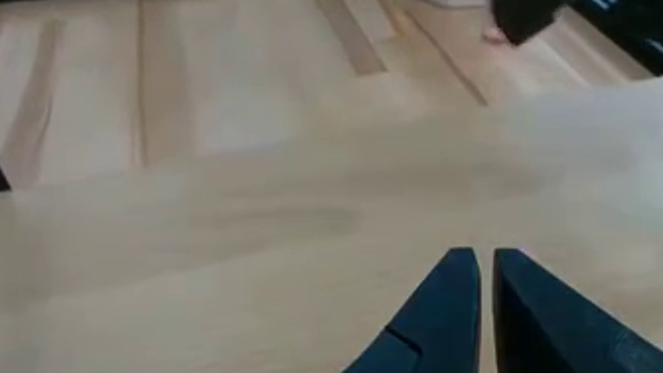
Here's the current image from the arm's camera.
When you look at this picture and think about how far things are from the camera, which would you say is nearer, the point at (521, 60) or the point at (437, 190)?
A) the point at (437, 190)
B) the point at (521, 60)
A) the point at (437, 190)
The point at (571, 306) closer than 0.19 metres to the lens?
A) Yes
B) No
A) Yes
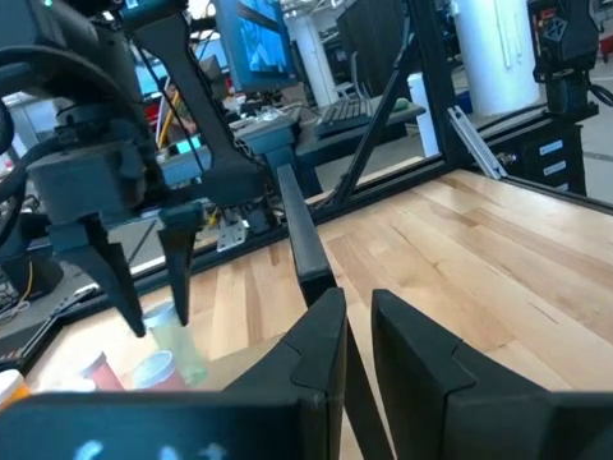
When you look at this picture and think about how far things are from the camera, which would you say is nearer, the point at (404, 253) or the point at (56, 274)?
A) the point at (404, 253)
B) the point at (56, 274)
A) the point at (404, 253)
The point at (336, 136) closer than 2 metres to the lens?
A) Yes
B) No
A) Yes
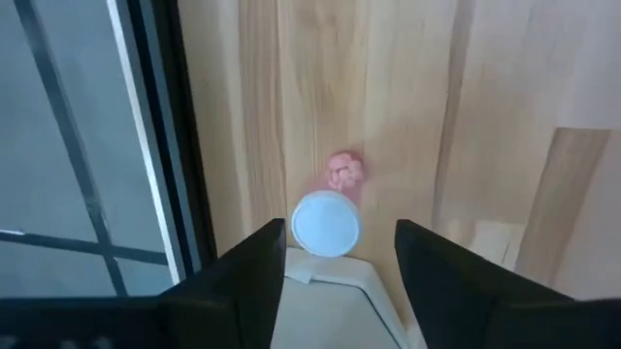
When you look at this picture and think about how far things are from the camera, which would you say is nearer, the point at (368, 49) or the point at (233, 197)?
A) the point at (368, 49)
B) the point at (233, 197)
A) the point at (368, 49)
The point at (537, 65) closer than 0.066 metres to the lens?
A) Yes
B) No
B) No
